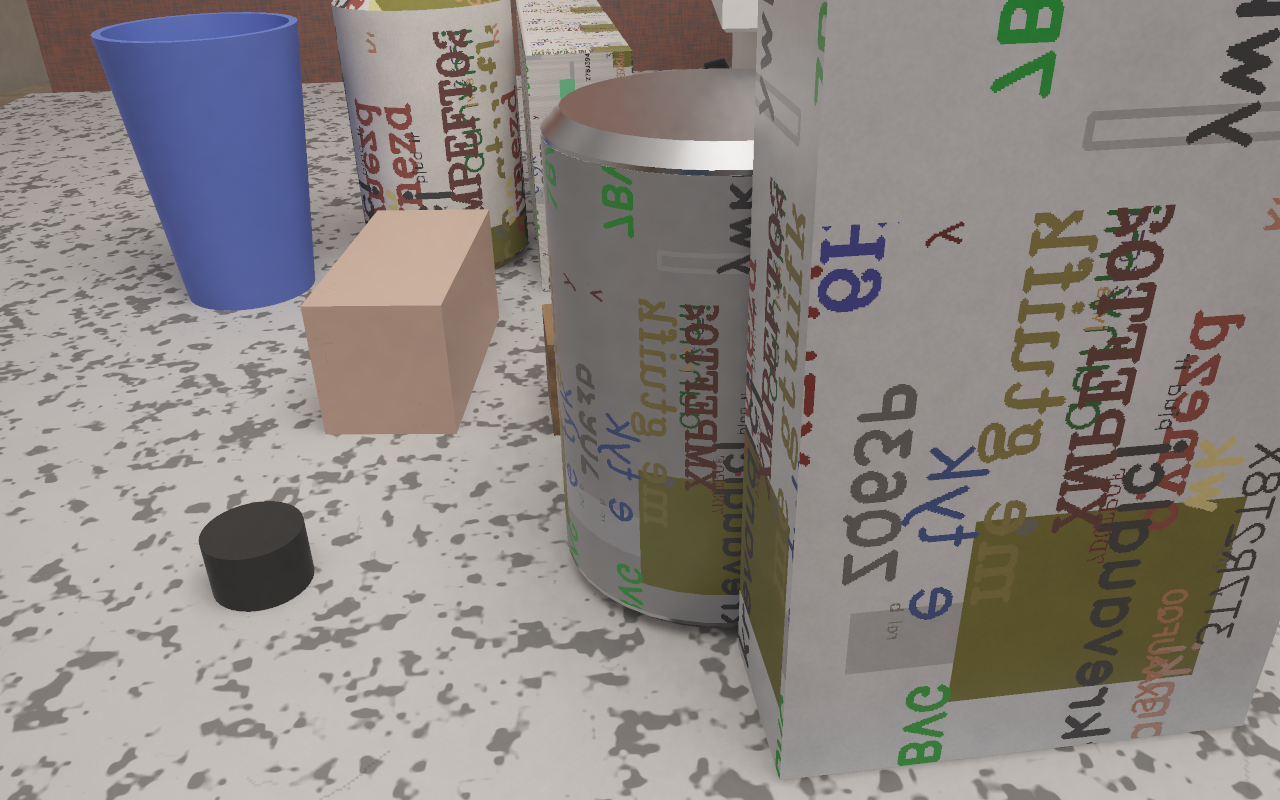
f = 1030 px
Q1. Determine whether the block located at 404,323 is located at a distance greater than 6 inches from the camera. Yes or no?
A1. Yes.

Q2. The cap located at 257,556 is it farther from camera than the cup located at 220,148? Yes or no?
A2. No.

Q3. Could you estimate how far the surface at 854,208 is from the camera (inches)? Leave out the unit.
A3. 5.5

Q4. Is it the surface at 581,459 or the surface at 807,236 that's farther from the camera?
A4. surface at 581,459

